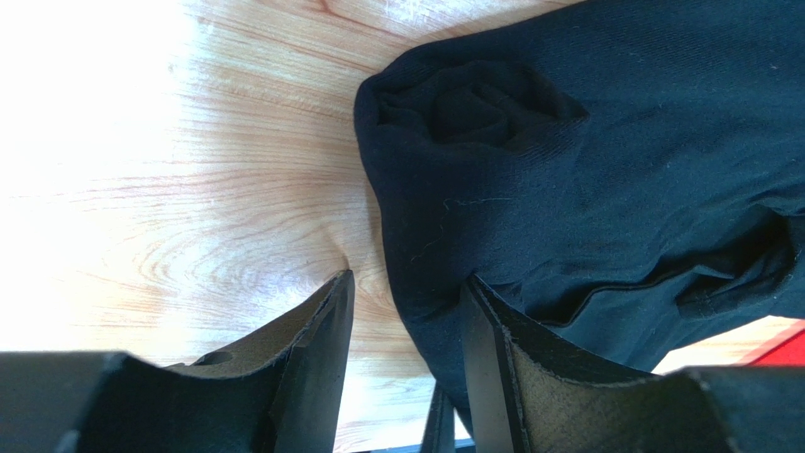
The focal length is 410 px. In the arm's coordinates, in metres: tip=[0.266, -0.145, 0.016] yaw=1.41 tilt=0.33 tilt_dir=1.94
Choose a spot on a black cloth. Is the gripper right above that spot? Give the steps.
Black cloth: at (582, 134)
Where the gripper would land: (406, 282)
Error right in the picture ≈ 0.052 m
Error up in the picture ≈ 0.055 m
Picture right, in the arm's axes = (cos(yaw), sin(yaw)) = (cos(1.41), sin(1.41)) = (0.160, 0.987)
Picture up, in the arm's axes = (-sin(yaw), cos(yaw)) = (-0.987, 0.160)
Move = error right · picture right + error up · picture up = 0.052 · (0.160, 0.987) + 0.055 · (-0.987, 0.160) = (-0.046, 0.060) m
Target = tip + move = (0.266, -0.145) + (-0.046, 0.060) = (0.220, -0.085) m
Distance to move = √((-0.046)² + 0.060²) = 0.076 m
Lined up (within 0.02 m)? 0.076 ≥ 0.02, so no
